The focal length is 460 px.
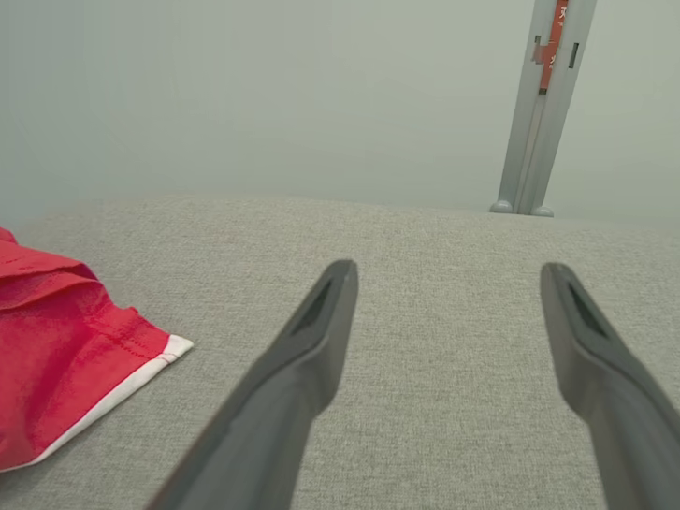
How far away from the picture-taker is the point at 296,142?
733 millimetres

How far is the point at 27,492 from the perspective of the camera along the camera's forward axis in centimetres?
21.5

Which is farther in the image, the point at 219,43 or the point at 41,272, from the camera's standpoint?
the point at 219,43

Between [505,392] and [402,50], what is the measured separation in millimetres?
543

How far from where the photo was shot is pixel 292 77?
0.680 metres

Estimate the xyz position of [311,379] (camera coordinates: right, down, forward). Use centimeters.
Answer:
(-0.5, 2.2, 8.2)

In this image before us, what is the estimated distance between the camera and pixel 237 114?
72.3 cm

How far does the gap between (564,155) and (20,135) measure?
0.841m

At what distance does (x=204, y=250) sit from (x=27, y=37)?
0.550 meters

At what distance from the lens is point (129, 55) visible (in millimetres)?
699

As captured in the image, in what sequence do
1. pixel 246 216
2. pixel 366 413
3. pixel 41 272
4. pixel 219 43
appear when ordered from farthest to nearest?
pixel 219 43 → pixel 246 216 → pixel 41 272 → pixel 366 413

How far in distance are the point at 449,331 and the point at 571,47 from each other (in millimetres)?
528

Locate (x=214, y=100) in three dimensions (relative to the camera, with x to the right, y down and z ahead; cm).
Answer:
(-17.9, -22.8, 71.6)

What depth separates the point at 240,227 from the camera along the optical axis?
40.0 centimetres

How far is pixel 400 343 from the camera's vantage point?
27.3cm

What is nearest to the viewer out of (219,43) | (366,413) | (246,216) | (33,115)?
(366,413)

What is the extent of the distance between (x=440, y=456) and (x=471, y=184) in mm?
584

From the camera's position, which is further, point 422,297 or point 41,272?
point 422,297

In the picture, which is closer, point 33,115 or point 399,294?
point 399,294

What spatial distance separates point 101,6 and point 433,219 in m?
0.559

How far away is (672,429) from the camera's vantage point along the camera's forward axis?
59 millimetres

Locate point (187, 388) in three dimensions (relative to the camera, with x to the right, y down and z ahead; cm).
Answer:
(-7.7, 6.9, 25.6)

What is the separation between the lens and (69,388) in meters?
0.245
